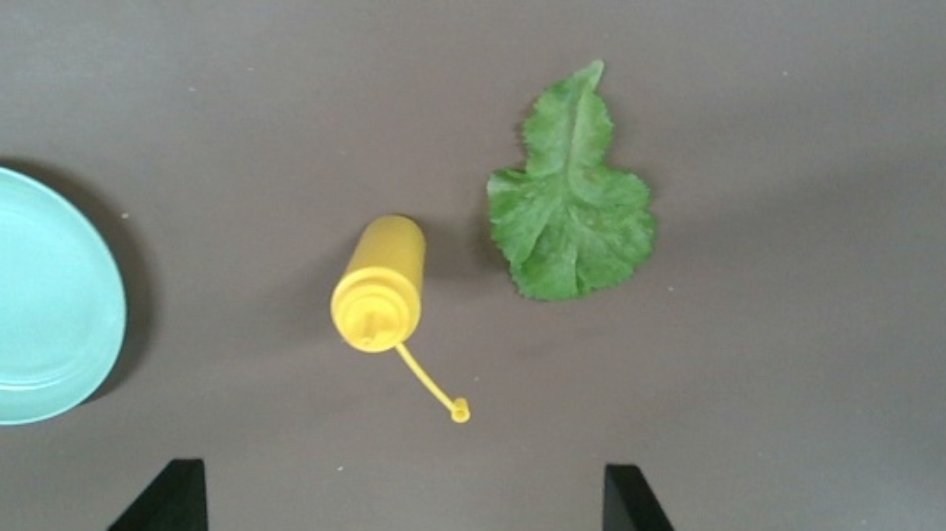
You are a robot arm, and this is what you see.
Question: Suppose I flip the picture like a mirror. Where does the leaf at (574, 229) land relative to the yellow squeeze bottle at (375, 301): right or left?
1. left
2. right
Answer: 1

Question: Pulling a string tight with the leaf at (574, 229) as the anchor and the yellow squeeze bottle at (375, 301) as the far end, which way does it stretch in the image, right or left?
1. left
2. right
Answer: 1

